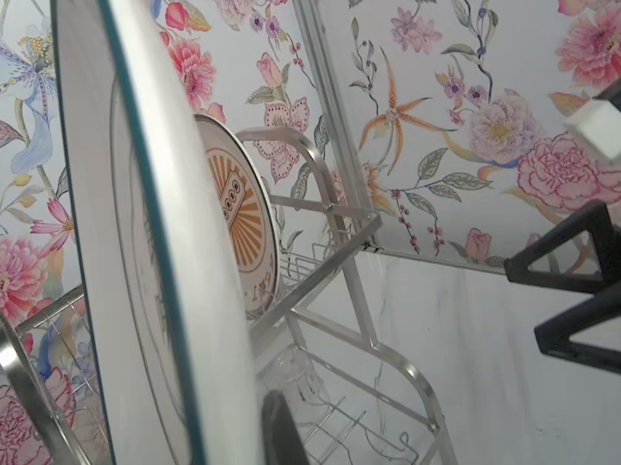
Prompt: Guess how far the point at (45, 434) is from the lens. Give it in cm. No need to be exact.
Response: 29 centimetres, roughly.

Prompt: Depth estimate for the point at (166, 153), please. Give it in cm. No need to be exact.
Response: I'd estimate 7 centimetres.

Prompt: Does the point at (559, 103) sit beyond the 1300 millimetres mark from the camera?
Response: no

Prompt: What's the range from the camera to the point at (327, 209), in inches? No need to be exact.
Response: Roughly 18 inches from the viewpoint.

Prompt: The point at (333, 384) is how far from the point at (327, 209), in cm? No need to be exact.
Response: Around 36 centimetres.

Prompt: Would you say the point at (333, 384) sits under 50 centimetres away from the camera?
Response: no

